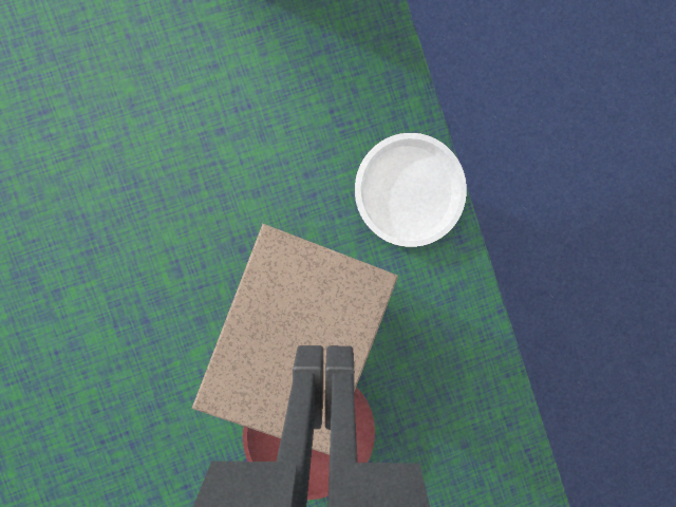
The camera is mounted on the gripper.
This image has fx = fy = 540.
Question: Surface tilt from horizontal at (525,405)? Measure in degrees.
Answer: 0

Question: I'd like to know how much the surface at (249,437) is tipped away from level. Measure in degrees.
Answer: 61

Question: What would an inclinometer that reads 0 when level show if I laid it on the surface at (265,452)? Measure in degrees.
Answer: 43

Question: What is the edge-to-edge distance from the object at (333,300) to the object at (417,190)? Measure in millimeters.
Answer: 27

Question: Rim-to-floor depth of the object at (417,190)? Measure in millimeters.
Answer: 11

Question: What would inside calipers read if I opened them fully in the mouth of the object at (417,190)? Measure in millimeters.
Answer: 72

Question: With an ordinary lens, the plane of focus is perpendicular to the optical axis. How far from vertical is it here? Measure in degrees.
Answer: 84

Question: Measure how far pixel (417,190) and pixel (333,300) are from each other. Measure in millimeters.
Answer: 208

